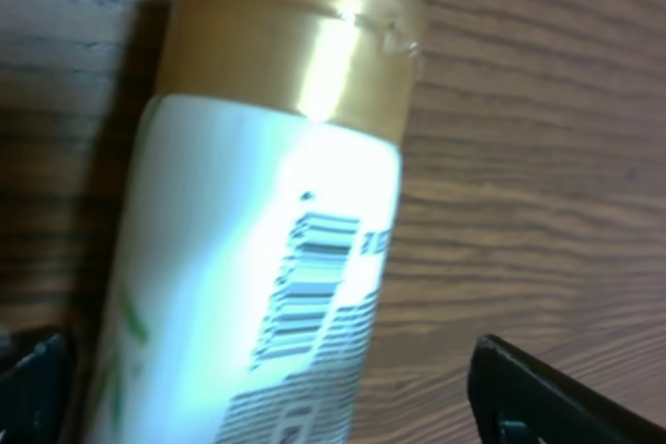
How far should the hand move laterally to line up with the gold cap?
Answer:
right 4 mm
Work out whether, in its camera frame, the gripper shifts up or down to point straight at the gold cap.
Answer:
up
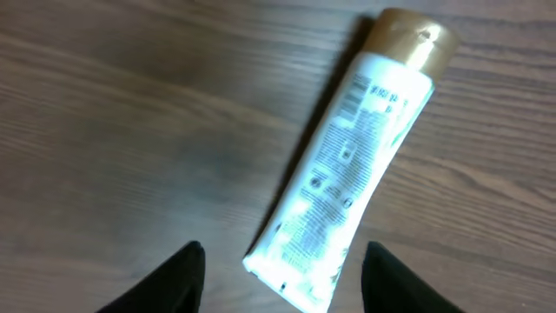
How far should the hand move laterally to line up with the gold cap?
Answer:
right 68 mm
Work out whether, in its camera frame, the gripper shifts up or down to point straight at the gold cap.
Answer:
up
